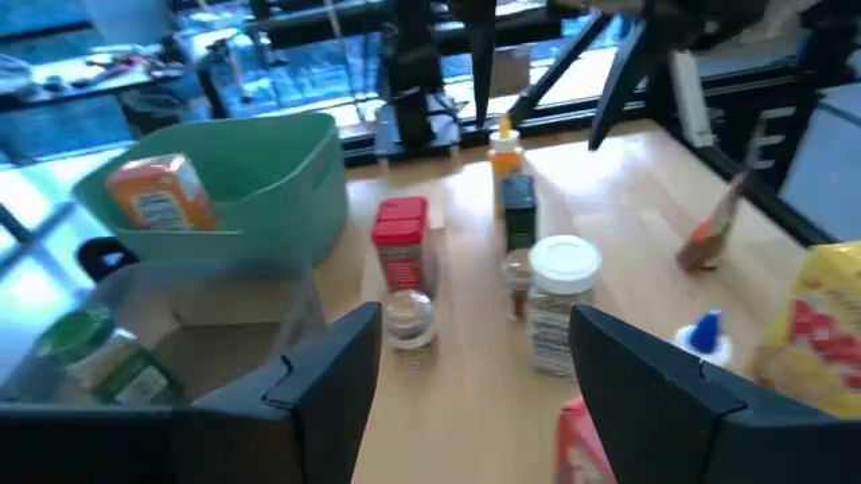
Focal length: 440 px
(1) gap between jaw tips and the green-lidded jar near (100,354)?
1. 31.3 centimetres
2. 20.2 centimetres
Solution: 1. 31.3 centimetres
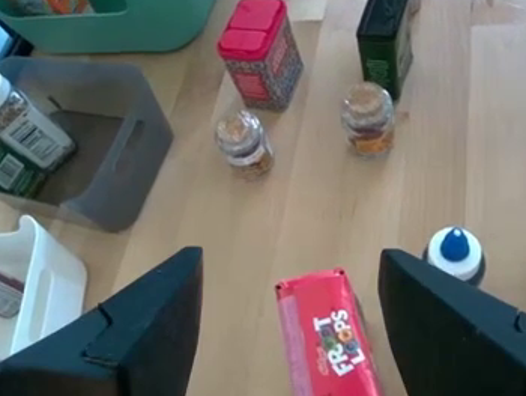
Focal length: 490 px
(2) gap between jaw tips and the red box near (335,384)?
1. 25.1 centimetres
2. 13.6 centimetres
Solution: 2. 13.6 centimetres
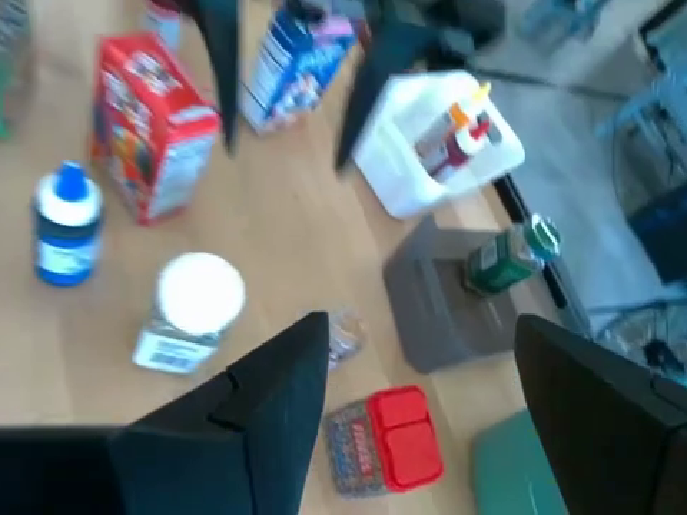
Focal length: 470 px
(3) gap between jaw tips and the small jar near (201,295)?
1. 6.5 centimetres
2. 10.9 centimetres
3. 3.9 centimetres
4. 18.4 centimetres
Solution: 4. 18.4 centimetres
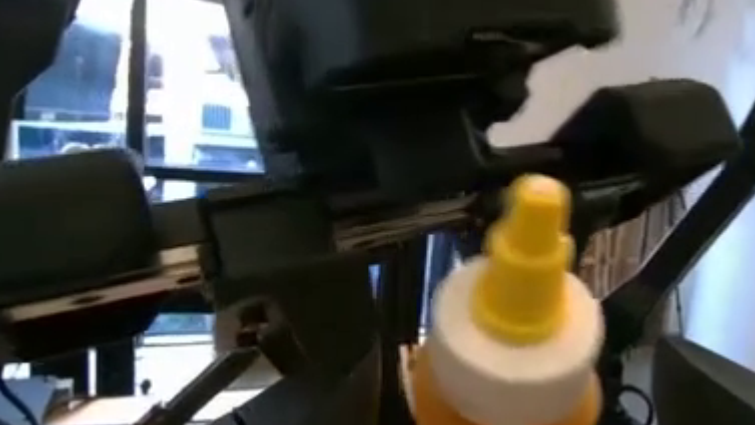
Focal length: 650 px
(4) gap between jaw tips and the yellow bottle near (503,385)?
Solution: 1.4 centimetres
